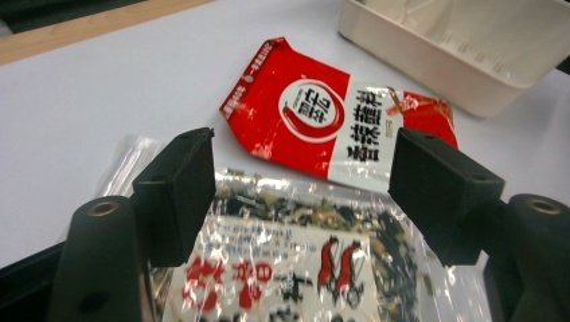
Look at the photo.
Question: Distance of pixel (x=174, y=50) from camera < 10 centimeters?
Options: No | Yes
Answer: No

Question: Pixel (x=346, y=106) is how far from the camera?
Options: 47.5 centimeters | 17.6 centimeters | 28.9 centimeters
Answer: 28.9 centimeters

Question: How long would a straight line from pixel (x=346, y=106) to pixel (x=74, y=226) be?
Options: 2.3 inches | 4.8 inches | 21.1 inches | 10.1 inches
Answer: 10.1 inches

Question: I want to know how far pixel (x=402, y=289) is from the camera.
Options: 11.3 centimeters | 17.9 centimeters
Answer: 17.9 centimeters

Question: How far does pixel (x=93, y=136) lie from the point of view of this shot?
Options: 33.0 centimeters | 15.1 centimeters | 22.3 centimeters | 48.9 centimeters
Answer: 22.3 centimeters

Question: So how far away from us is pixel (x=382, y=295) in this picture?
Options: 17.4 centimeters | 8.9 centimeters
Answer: 17.4 centimeters

